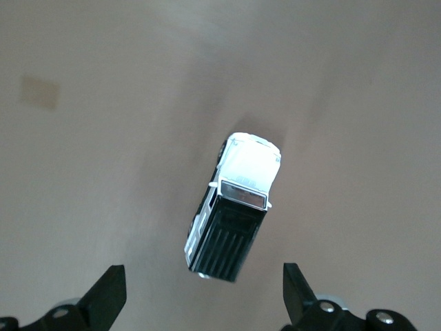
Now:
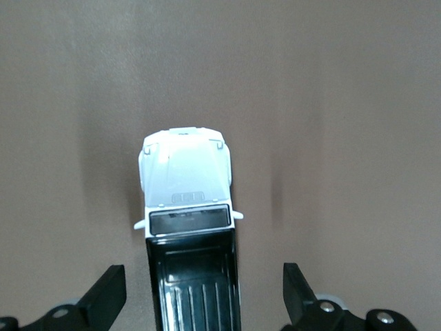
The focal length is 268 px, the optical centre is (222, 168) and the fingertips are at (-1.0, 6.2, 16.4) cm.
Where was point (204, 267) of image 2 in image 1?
[240, 225]
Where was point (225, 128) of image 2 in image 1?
[281, 151]
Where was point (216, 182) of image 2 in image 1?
[266, 180]
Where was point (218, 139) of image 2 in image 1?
[278, 155]
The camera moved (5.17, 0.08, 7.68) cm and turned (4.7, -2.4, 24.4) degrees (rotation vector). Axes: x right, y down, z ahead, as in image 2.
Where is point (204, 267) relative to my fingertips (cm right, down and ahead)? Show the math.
Same point in image 1: (240, 225)
Lens distortion: small
With the camera's turn undone = (240, 225) rotated by (-4.7, 2.4, -24.4) degrees = (279, 233)
Shift in x = 279 - 204 = 75 px
Pixels from centre = 279 - 222 = 57 px
Depth = (focal length * move right - pixels from centre * move ahead) / shift = (268 * 5.17 - 57 * 7.68) / 75 = (1385.56 - 437.76) / 75 = 947.8 / 75 = 12.6 cm
Right of the camera = (x - centre x) * depth / focal length = (204 - 222) * 12.6 / 268 = -0.8 cm
Down from the camera = (y - centre y) * depth / focal length = (267 - 168) * 12.6 / 268 = 4.7 cm
Offset = (right, down, depth) - fingertips = (-0.8, 4.7, 12.6) - (-1.0, 6.2, 16.4) = (0.2, -1.5, -3.8) cm
Is that point where the fingertips would close? no
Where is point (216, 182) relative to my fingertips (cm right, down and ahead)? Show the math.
Same point in image 1: (266, 180)
Lens distortion: small
With the camera's turn undone = (266, 180) rotated by (-4.7, 2.4, -24.4) degrees = (283, 180)
Shift in x = 283 - 216 = 67 px
Pixels from centre = 283 - 222 = 61 px
Depth = (focal length * move right - pixels from centre * move ahead) / shift = (268 * 5.17 - 61 * 7.68) / 67 = (1385.56 - 468.48) / 67 = 917.08 / 67 = 13.7 cm
Right of the camera = (x - centre x) * depth / focal length = (216 - 222) * 13.7 / 268 = -0.3 cm
Down from the camera = (y - centre y) * depth / focal length = (182 - 168) * 13.7 / 268 = 0.7 cm
Offset = (right, down, depth) - fingertips = (-0.3, 0.7, 13.7) - (-1.0, 6.2, 16.4) = (0.7, -5.5, -2.7) cm
Is that point where the fingertips would close? no
